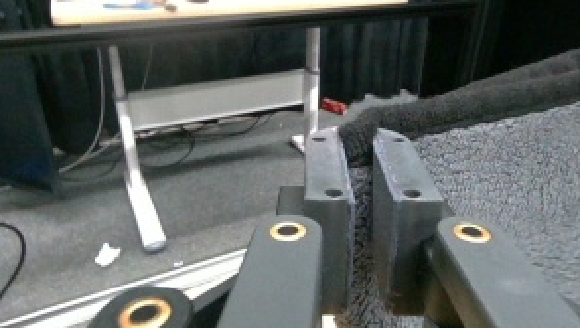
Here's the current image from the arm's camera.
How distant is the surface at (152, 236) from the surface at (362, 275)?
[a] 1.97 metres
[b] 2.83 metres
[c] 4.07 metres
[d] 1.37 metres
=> d
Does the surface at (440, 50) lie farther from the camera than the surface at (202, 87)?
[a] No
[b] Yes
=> a
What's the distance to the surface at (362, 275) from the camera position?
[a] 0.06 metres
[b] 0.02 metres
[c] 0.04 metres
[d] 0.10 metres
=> d
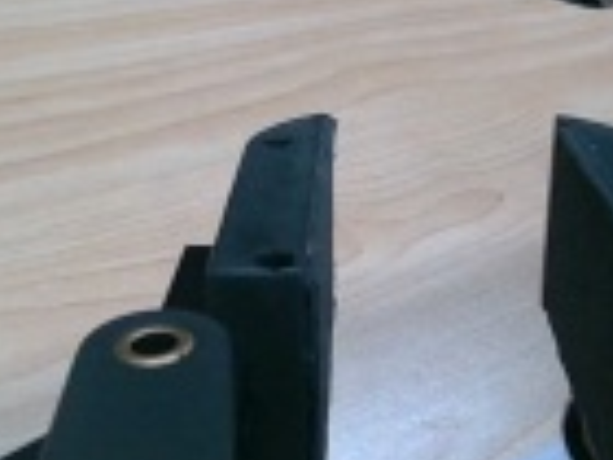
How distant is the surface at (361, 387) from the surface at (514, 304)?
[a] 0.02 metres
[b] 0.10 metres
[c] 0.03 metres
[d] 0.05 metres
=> d
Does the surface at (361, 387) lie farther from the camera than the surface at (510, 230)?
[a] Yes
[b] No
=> b
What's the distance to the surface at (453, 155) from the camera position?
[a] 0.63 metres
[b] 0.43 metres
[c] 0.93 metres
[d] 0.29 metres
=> d
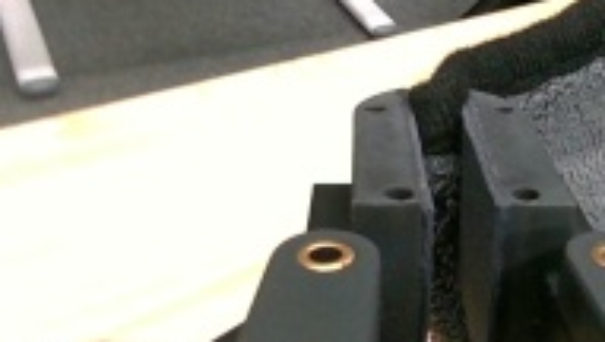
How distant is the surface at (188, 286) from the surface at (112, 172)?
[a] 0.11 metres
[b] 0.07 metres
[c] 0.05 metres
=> b
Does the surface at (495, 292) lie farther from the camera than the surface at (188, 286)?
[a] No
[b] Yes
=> a
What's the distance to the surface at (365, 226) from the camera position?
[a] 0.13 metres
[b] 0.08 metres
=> b
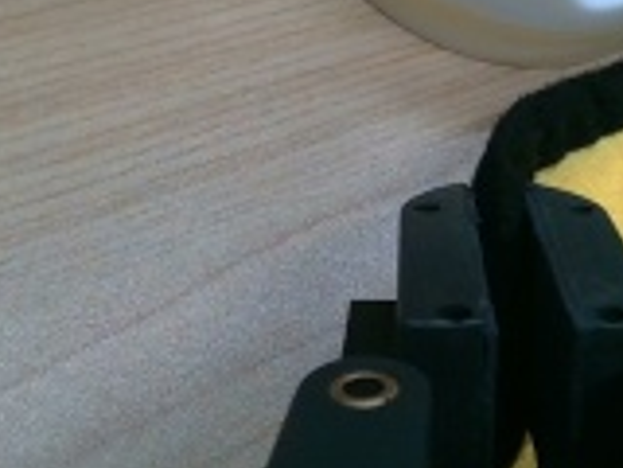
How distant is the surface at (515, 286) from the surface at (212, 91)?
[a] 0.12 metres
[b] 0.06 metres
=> b
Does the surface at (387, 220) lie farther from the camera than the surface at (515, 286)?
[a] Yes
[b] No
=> a
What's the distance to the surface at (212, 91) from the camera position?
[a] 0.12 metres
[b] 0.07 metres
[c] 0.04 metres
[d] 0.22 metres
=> a
